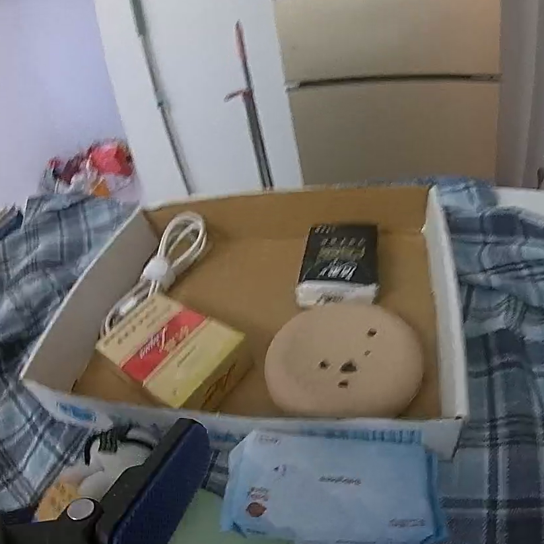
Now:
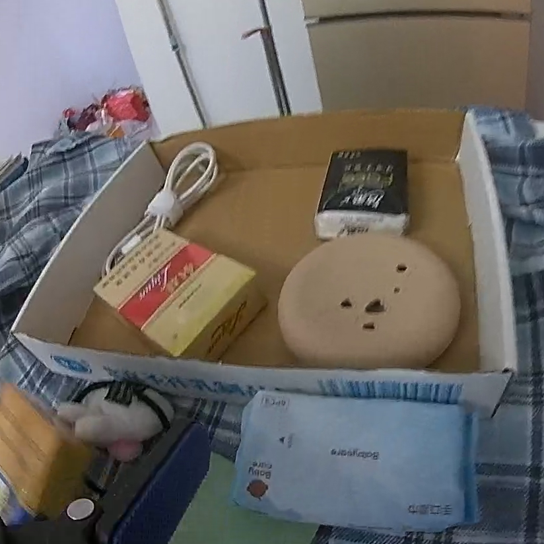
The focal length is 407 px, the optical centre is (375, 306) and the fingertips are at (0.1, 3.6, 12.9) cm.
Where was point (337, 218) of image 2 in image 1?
[315, 289]
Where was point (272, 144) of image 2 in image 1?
[256, 217]
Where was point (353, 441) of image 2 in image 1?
[339, 470]
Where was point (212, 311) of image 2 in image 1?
[206, 370]
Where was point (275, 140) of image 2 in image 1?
[259, 214]
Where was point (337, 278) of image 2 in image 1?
[316, 342]
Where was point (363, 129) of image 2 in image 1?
[338, 205]
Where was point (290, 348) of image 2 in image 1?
[276, 402]
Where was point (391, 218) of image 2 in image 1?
[362, 288]
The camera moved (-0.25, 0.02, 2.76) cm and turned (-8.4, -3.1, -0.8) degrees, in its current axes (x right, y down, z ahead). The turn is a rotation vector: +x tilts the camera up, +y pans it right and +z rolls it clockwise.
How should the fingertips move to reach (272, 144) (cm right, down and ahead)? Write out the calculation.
Match in image 1: (256, 217)
Lens distortion: too large to triangulate
Estimated depth ≈ 25.8 cm
Right of the camera ≈ -7.1 cm
Down from the camera ≈ -11.2 cm
From the fingertips = (right, down, depth) − fingertips = (-7.1, -11.2, 25.8) − (0.1, 3.6, 12.9) = (-7.2, -14.8, 12.9) cm
Would the fingertips close on that exact spot? no
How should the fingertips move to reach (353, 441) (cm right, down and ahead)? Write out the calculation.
Match in image 1: (339, 470)
Lens distortion: too large to triangulate
Estimated depth ≈ 12.0 cm
Right of the camera = (x − centre x) × depth ÷ focal length = (353 − 375) × 12.0 ÷ 407 = -0.6 cm
Down from the camera = (y − centre y) × depth ÷ focal length = (441 − 306) × 12.0 ÷ 407 = 4.0 cm
From the fingertips = (right, down, depth) − fingertips = (-0.6, 4.0, 12.0) − (0.1, 3.6, 12.9) = (-0.7, 0.4, -0.9) cm
Would the fingertips close on that exact spot? yes
